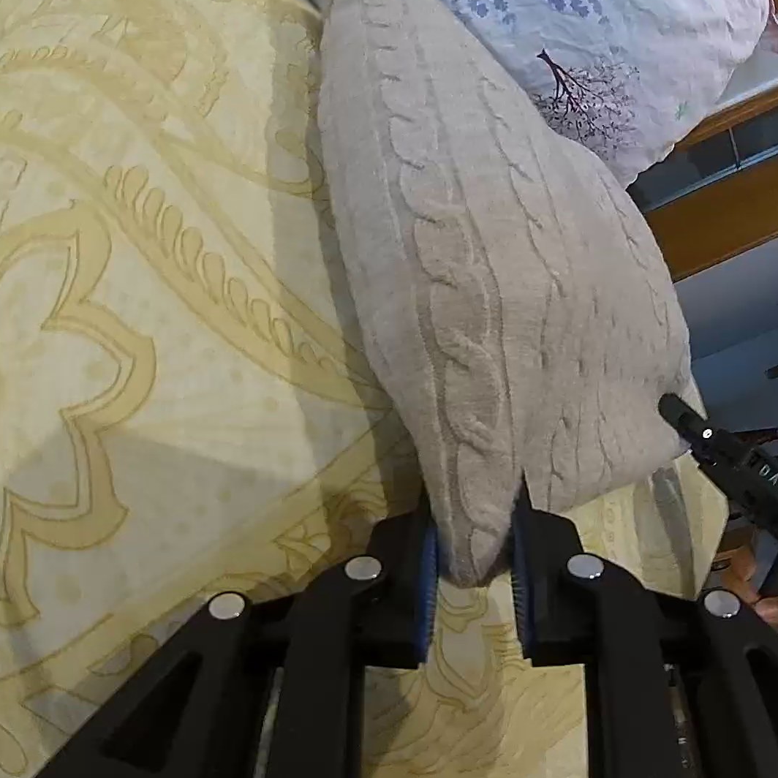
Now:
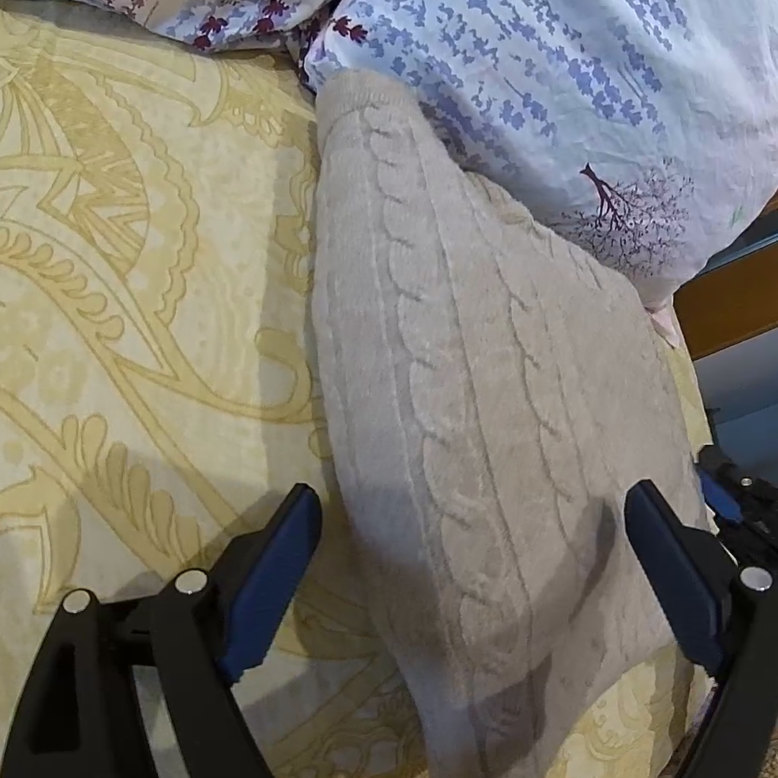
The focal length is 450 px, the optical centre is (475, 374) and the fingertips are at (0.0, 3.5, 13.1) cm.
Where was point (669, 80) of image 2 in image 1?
out of view
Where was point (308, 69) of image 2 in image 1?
out of view
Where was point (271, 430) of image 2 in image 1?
[291, 199]
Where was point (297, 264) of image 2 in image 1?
[306, 97]
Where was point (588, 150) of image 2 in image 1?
[543, 37]
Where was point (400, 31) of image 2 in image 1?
out of view
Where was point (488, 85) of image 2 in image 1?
out of view
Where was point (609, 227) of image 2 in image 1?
[565, 109]
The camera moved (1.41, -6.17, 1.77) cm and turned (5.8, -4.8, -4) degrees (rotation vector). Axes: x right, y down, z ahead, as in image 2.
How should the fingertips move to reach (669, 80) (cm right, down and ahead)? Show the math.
Same point in image 1: out of view, so can't triangulate
Depth ≈ 19.6 cm
Right of the camera ≈ 10.9 cm
Down from the camera ≈ -16.6 cm
From the fingertips = (right, down, depth) − fingertips = (10.9, -16.6, 19.6) − (0.0, 3.5, 13.1) = (10.9, -20.1, 6.5) cm
Between the fingers? no
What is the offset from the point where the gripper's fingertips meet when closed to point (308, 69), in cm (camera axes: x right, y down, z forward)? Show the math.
Same point in image 1: out of view, so can't triangulate
Depth ≈ 15.8 cm
Right of the camera ≈ -7.5 cm
Down from the camera ≈ -13.7 cm
From the fingertips = (right, down, depth) − fingertips = (-7.5, -13.7, 15.8) − (0.0, 3.5, 13.1) = (-7.5, -17.2, 2.7) cm
Between the fingers? no
